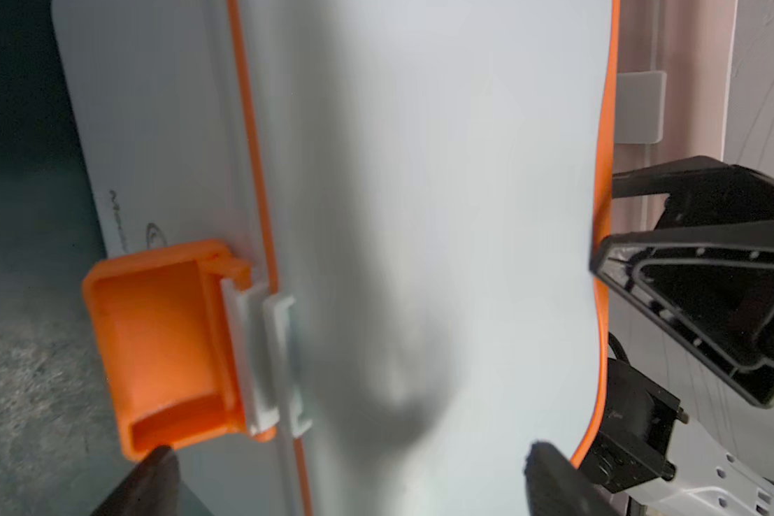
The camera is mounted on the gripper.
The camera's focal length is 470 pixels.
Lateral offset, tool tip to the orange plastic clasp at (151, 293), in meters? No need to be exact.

left 0.05

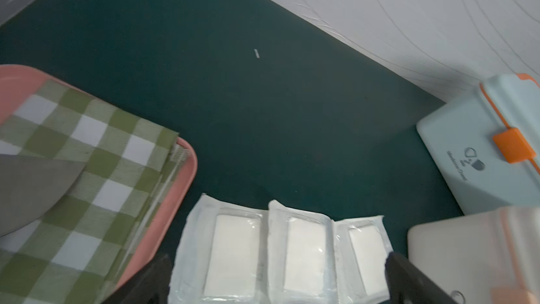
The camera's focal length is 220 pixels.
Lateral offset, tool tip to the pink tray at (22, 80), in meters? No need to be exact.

left 0.26

